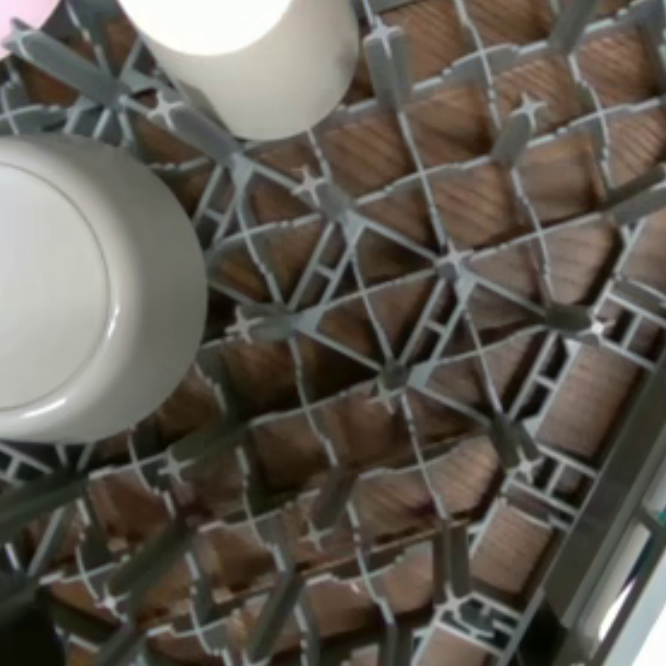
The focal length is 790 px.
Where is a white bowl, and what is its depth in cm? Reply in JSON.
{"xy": [27, 263], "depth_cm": 25.0}
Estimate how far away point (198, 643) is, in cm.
35.4
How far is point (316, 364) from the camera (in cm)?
34.3
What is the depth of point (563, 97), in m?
0.333
